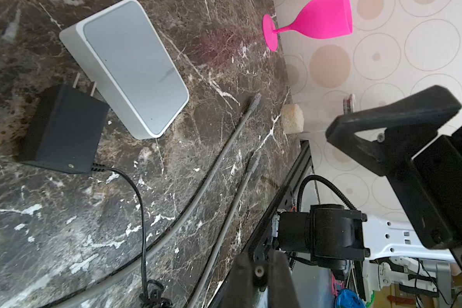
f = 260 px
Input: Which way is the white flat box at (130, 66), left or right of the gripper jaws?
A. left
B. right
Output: A.
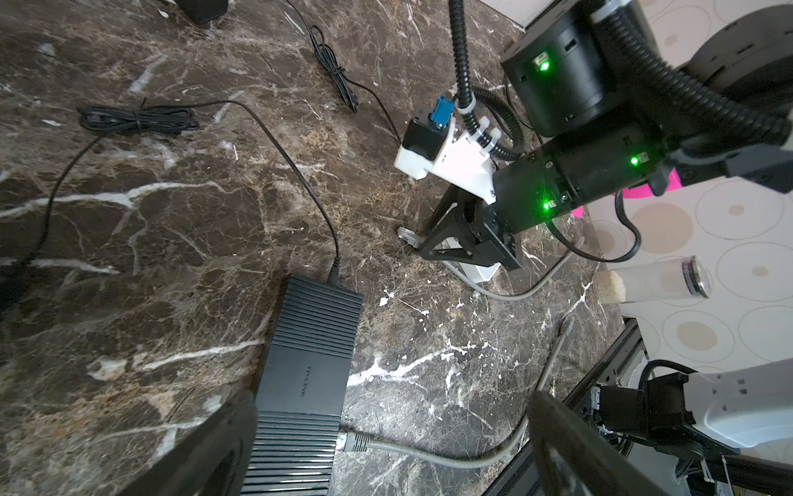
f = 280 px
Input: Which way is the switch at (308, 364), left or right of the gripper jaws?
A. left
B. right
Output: A.
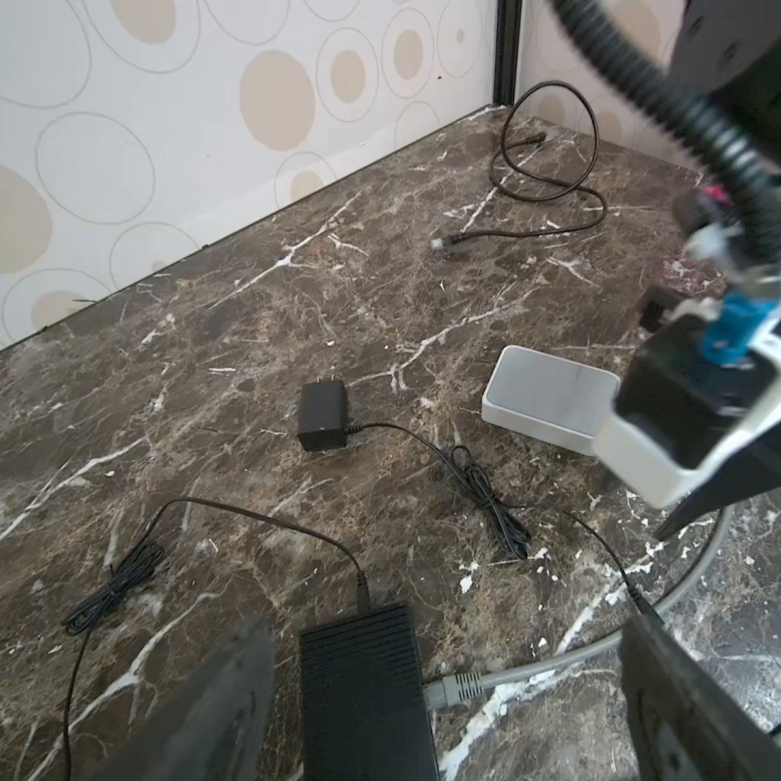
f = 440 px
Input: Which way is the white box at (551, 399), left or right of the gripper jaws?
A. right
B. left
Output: A.
